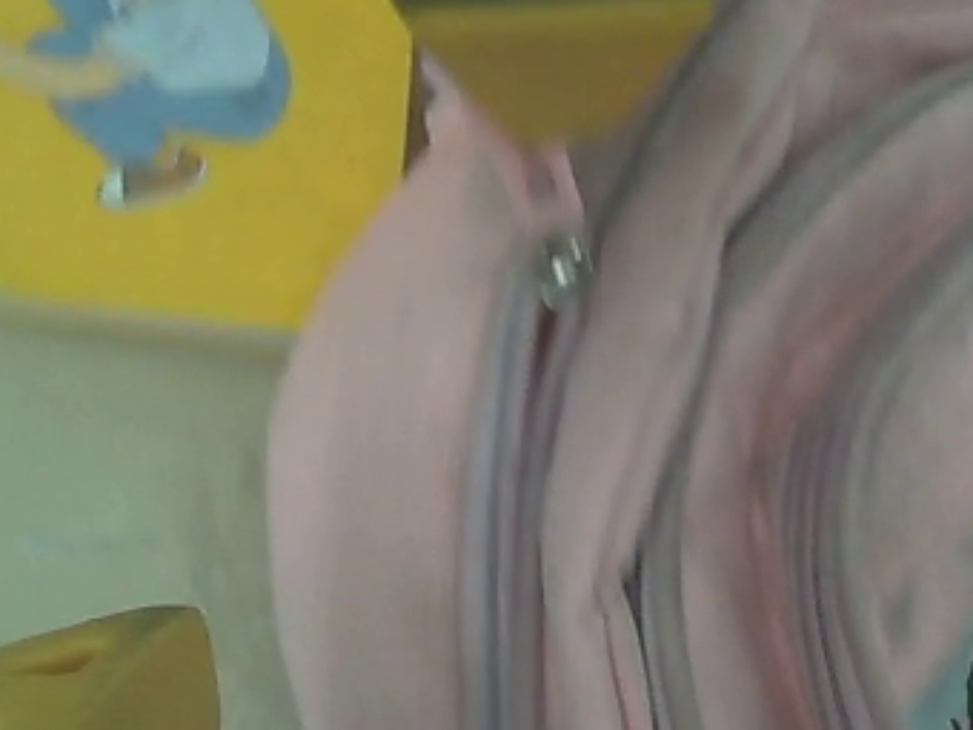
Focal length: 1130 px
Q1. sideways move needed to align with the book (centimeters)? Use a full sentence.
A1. To be in line with the book, the fingertips should slide 12 cm to the left.

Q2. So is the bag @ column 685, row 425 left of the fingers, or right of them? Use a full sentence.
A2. For alignment with the bag, the direction of travel is right.

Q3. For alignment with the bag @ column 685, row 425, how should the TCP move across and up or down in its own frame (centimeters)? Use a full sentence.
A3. Move the gripper 2 cm to the right and 5 cm down.

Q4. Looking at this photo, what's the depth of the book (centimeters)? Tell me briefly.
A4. The depth of the book is 25 cm.

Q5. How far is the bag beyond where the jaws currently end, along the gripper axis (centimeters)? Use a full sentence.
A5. Depth-wise, along the approach, the bag lies in front of the fingers by 10 cm.

